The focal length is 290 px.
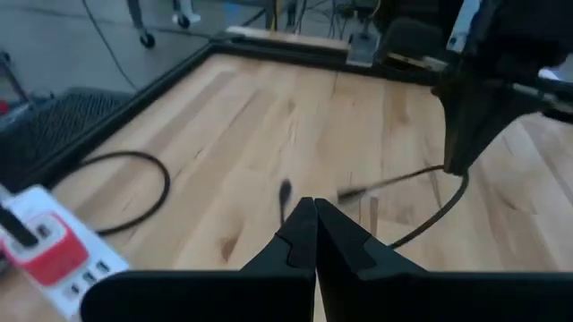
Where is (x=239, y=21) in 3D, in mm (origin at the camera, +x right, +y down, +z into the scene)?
(-509, -1472, 2977)

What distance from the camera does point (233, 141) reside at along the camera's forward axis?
398mm

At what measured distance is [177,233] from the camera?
286 mm

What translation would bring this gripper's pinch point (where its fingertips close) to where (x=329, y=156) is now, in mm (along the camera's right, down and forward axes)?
(43, -29, 275)

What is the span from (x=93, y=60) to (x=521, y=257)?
269.4 centimetres

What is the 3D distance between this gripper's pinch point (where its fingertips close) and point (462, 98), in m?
0.188

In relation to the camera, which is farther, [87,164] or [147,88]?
[147,88]

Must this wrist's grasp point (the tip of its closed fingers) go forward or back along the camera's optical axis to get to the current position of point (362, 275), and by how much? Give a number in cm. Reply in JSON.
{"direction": "back", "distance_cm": 5.2}

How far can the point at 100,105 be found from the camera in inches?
28.13

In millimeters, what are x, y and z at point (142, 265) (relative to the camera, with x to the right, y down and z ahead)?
(-131, 91, 259)

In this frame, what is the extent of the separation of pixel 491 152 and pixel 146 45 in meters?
2.698

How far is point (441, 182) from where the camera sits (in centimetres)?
35.7

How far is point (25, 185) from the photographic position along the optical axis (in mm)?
301

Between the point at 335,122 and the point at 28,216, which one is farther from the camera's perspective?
the point at 335,122

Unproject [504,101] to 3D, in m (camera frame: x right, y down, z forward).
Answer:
(0.164, -0.047, 0.218)

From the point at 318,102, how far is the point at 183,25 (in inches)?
113.46

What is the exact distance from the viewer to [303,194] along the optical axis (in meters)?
0.331

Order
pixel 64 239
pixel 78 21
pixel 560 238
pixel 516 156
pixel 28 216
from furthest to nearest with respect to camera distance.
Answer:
pixel 78 21 → pixel 516 156 → pixel 560 238 → pixel 28 216 → pixel 64 239

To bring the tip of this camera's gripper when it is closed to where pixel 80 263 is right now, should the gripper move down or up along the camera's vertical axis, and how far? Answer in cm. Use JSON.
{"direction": "down", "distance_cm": 5.2}

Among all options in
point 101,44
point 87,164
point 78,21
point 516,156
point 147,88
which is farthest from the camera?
point 78,21

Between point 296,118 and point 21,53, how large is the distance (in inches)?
110.90

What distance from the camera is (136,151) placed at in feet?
1.208

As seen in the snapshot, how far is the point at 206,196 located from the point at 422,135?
12.53 inches

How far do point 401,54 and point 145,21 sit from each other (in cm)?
335.2

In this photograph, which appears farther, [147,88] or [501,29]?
[147,88]

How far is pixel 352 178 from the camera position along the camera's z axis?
354 millimetres

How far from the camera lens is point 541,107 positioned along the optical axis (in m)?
0.217
